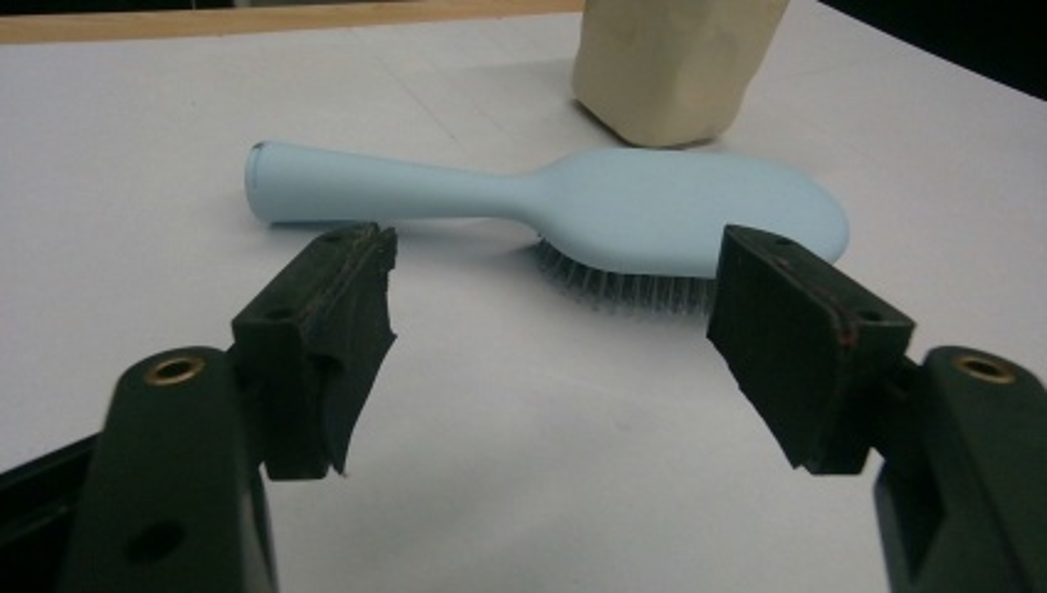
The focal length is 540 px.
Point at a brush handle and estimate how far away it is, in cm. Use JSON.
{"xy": [309, 184], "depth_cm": 19.7}
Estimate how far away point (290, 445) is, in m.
0.079
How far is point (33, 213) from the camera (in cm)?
19.9
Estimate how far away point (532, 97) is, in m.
0.329
